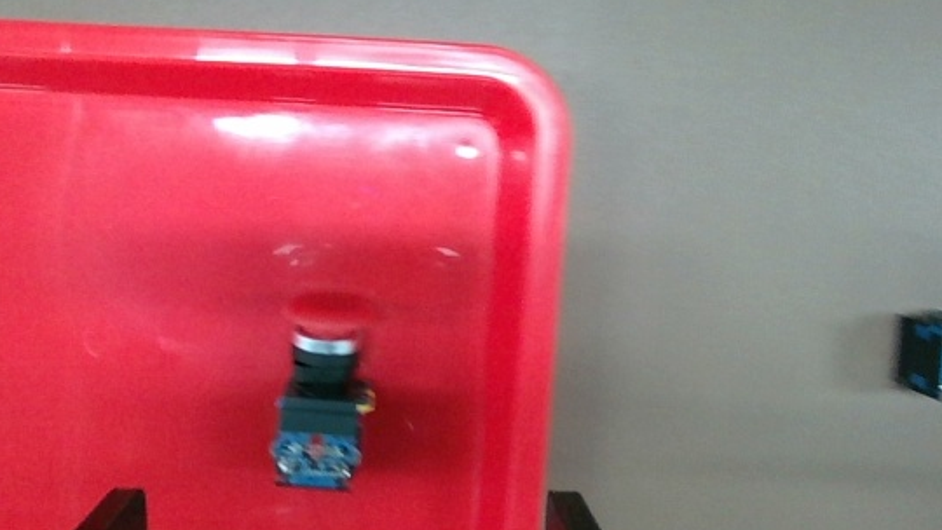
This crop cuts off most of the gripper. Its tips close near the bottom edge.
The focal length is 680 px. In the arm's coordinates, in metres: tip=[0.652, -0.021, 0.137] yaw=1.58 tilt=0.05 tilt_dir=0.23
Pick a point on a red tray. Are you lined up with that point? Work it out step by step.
Red tray: pixel (84, 215)
Where the gripper would land: (364, 348)
Error right in the image ≈ -0.119 m
Error up in the image ≈ 0.062 m
Image right, in the arm's axes = (cos(yaw), sin(yaw)) = (cos(1.58), sin(1.58)) = (-0.009, 1.000)
Image up, in the arm's axes = (-sin(yaw), cos(yaw)) = (-1.000, -0.009)
Move = error right * image right + error up * image up = -0.119 * (-0.009, 1.000) + 0.062 * (-1.000, -0.009) = (-0.061, -0.120) m
Target = tip + move = (0.652, -0.021) + (-0.061, -0.120) = (0.591, -0.141) m
Length of the move = sqrt((-0.061)^2 + (-0.120)^2) = 0.135 m
Lined up (within 0.02 m)? 0.135 >= 0.02, so no
